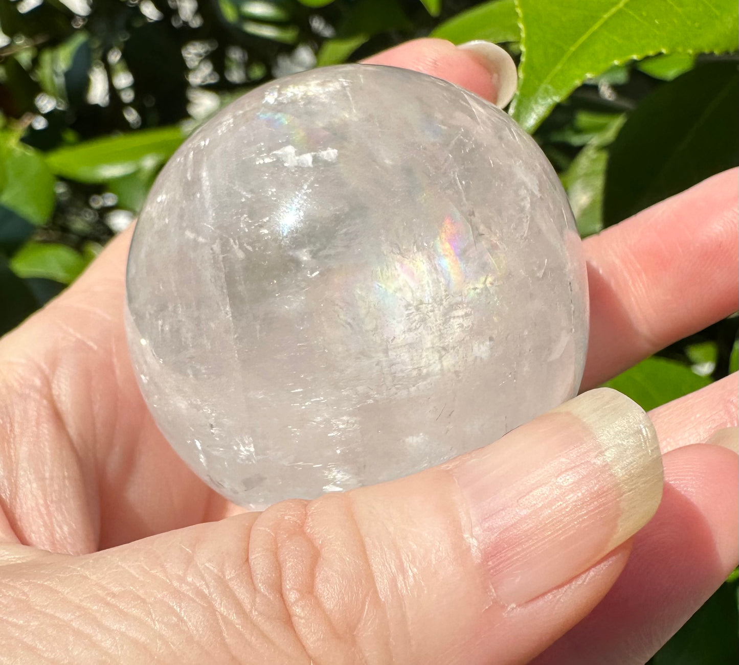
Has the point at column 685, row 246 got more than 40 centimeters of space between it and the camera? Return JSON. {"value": false}
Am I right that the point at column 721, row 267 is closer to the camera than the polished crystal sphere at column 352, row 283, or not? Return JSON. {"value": false}
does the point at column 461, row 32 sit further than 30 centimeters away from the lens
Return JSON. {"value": false}
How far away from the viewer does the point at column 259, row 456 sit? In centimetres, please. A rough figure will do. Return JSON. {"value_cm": 13}
